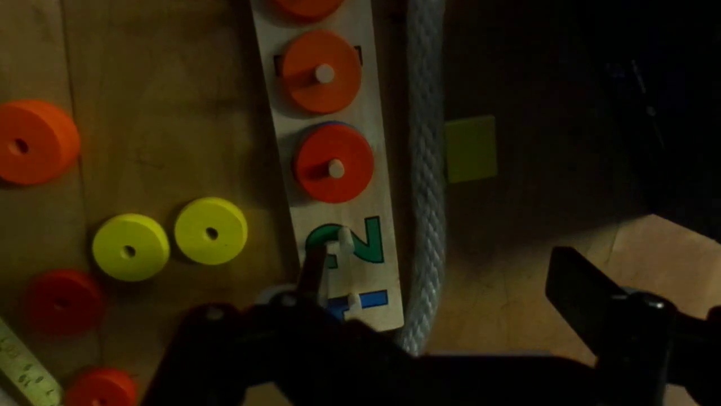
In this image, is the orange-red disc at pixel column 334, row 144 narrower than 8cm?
yes
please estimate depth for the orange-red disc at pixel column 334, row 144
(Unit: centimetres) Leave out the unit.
18.7
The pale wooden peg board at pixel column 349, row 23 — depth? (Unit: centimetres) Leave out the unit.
18.7
